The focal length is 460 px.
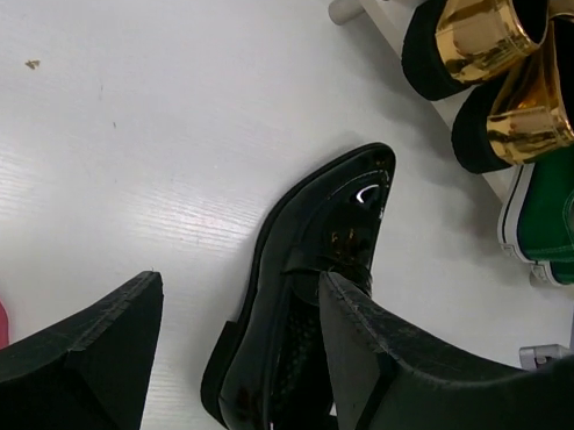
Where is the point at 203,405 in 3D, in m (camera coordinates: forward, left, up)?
(0.385, 0.072, -0.165)

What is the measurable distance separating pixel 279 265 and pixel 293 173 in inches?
4.16

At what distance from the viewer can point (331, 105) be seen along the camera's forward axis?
1.549ft

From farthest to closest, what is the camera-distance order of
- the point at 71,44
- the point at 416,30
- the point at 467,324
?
1. the point at 467,324
2. the point at 416,30
3. the point at 71,44

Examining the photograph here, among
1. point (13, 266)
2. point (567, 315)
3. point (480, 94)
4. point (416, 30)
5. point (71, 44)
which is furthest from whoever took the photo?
point (567, 315)

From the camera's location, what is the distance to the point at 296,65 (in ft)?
1.475

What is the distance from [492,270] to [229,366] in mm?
405

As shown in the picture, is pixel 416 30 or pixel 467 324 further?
pixel 467 324

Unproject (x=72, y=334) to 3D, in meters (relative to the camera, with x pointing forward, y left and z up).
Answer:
(0.089, 0.044, -0.024)

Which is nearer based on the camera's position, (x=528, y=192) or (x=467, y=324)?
(x=528, y=192)

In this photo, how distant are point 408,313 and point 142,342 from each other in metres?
0.450

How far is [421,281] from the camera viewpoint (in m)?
0.539

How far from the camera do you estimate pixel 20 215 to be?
0.316m

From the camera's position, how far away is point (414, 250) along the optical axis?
1.748ft

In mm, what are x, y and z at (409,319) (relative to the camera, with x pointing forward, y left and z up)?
(527, -140, -120)

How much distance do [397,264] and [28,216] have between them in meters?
0.375

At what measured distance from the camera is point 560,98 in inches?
15.70

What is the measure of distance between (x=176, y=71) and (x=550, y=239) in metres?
0.397

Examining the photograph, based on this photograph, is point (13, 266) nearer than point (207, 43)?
Yes

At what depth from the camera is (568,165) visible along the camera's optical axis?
0.484m

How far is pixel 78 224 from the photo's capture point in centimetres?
33.8

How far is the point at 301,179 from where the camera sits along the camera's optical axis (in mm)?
450

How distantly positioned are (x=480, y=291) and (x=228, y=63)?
0.426 meters
